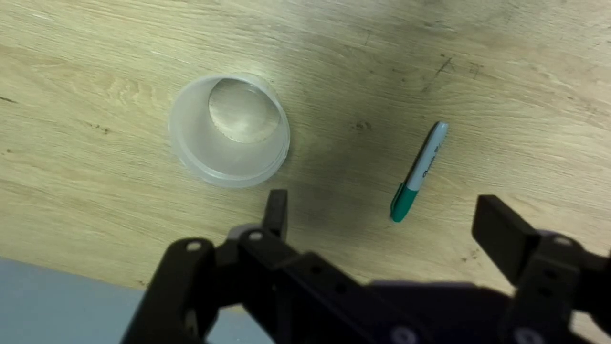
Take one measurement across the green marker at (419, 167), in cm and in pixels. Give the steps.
Real size ≈ 13.8 cm
Edges: (393, 220), (442, 122)
Size in pixels = √((442 − 393)² + (220 − 122)²) = 110 px
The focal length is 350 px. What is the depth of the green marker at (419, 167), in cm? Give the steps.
Depth = focal length × real size ÷ size in pixels = 350 × 13.8 ÷ 110 = 43.9 cm
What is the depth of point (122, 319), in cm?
51.1
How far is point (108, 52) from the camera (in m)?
0.383
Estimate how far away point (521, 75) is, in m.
0.379
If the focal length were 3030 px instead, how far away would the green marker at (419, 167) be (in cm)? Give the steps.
Depth = focal length × real size ÷ size in pixels = 3030 × 13.8 ÷ 110 = 380.1 cm
